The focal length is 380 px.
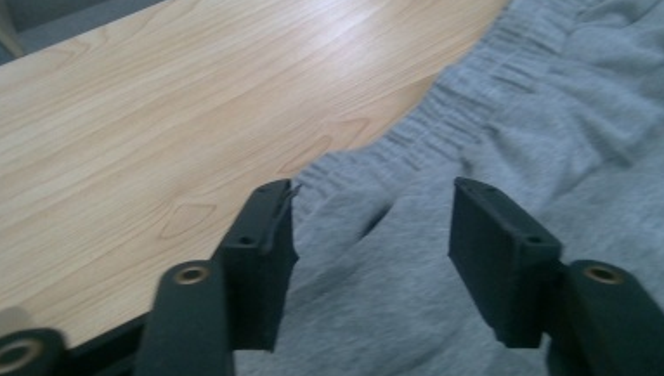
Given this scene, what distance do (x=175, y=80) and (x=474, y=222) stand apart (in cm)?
22.1

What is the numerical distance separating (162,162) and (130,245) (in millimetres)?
50

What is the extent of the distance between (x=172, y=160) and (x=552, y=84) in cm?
21.4

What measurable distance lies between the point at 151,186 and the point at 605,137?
0.236 metres

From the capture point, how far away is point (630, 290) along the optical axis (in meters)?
0.061

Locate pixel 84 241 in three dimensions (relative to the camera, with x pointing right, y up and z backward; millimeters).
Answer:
(-125, -27, -190)

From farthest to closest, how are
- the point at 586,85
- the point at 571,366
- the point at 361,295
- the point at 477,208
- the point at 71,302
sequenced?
the point at 586,85 > the point at 71,302 > the point at 361,295 > the point at 477,208 > the point at 571,366

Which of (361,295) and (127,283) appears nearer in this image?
(361,295)

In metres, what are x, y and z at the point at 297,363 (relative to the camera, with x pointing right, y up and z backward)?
(-0.012, -0.061, -0.131)

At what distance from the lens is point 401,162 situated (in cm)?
19.2

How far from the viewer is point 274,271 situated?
8.0cm

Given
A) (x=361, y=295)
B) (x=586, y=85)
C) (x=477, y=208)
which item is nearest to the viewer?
(x=477, y=208)

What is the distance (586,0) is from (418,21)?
0.106 meters

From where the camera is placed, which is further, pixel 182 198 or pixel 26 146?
pixel 26 146

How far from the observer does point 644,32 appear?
213 millimetres

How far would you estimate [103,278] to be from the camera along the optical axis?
0.180 metres

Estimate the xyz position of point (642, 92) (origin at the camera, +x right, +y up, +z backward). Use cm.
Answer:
(16.6, 5.1, -19.8)

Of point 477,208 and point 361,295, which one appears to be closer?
point 477,208

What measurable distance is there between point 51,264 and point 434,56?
248 mm

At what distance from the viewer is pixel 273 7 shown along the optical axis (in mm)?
279

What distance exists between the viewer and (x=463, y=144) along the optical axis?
189 millimetres

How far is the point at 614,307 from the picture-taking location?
0.186 ft

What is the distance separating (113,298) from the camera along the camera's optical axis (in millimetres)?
175
